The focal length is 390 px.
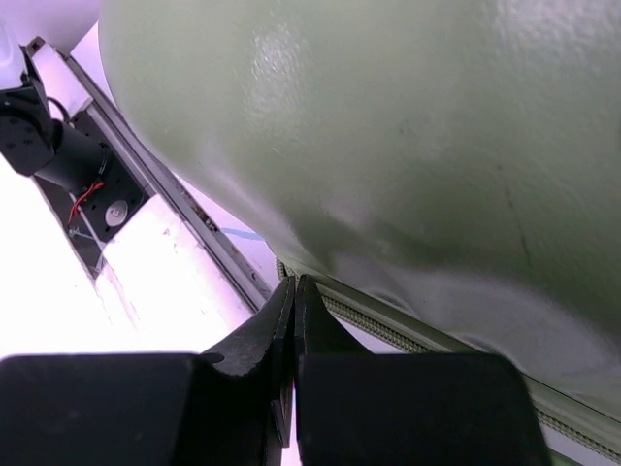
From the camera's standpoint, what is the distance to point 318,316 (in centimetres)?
10.3

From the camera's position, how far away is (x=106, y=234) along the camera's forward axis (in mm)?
412

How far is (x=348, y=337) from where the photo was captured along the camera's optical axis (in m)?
0.087

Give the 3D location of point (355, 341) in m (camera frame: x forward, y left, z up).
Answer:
(0.086, -0.010, -0.024)

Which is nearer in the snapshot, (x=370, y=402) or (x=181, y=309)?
(x=370, y=402)

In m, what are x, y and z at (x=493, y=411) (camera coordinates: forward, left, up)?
(0.030, -0.014, -0.014)

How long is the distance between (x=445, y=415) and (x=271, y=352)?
53 millimetres

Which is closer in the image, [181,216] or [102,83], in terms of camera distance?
[181,216]

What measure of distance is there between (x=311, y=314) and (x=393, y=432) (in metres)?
0.074

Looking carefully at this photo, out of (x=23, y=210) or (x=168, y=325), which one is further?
(x=23, y=210)

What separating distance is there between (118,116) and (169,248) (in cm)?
21.0

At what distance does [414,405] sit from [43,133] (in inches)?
16.77

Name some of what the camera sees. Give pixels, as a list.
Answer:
- shell (388,146)

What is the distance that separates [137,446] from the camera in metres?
0.029

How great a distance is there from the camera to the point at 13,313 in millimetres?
433

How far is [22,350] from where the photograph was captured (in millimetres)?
408

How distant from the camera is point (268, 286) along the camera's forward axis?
32.1cm

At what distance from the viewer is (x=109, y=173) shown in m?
0.437
